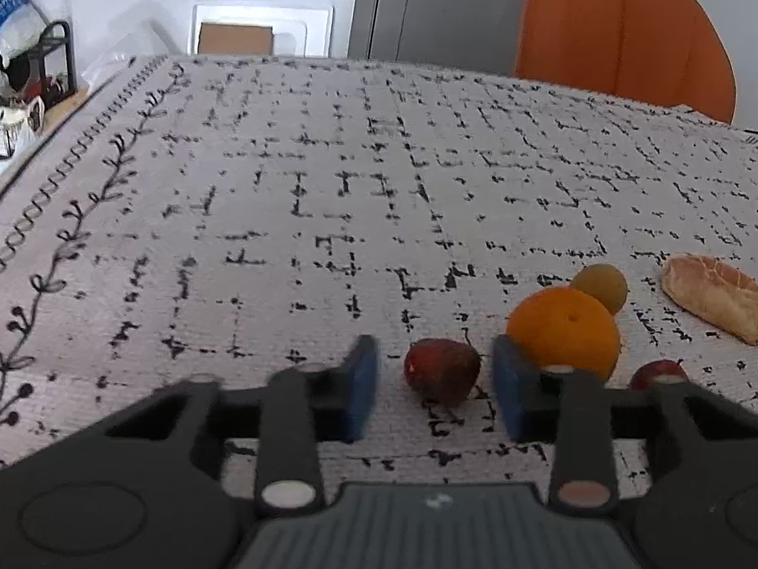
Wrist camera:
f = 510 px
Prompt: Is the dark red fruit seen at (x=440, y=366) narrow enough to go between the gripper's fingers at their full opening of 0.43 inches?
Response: no

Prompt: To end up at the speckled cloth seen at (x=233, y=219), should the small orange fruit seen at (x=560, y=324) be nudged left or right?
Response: left

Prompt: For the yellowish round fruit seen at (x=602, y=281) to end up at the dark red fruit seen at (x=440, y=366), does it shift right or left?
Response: left

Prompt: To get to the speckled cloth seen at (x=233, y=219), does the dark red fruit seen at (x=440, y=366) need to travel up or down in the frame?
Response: up

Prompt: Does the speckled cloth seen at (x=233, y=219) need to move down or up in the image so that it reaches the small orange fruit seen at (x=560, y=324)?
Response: down

